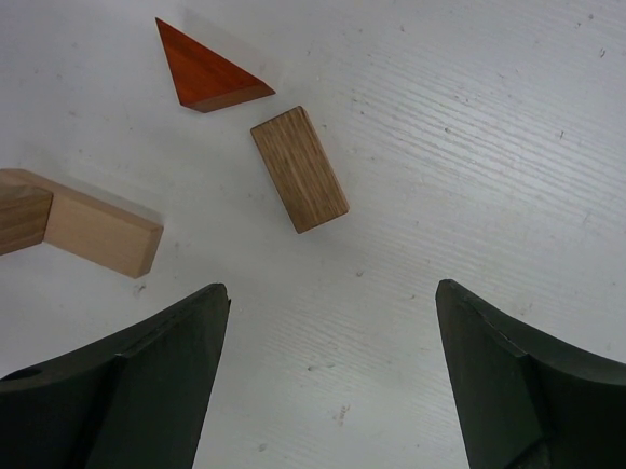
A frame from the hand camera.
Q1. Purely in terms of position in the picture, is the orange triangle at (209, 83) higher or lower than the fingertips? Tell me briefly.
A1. In the picture, the orange triangle at (209, 83) appears higher than the fingertips.

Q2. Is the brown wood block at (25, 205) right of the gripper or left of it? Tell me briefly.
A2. Left, judging by the image.

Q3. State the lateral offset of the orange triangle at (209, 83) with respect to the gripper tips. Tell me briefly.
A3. 5.9 cm left, approximately.

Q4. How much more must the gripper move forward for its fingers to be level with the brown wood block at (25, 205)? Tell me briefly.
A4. 7.0 cm more.

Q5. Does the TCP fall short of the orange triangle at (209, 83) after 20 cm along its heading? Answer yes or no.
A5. no

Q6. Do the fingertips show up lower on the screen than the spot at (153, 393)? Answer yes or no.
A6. No.

